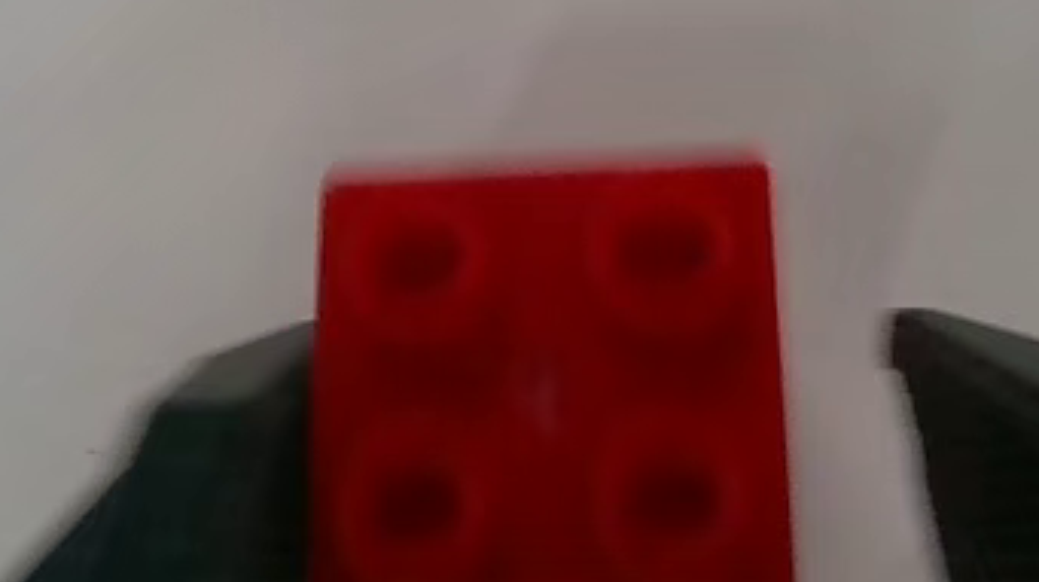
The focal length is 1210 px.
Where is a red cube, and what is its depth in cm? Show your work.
Location: (553, 388)
Endpoints: (314, 396), (780, 387)
Size in the image = sqrt((780 - 314)**2 + (396 - 387)**2) = 466 px
True size ~ 3.4 cm
Depth = focal length * true size / size in the image = 1210 * 3.4 / 466 = 8.8 cm
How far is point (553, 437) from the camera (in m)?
0.087
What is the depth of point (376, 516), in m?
0.086
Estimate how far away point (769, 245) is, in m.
0.089
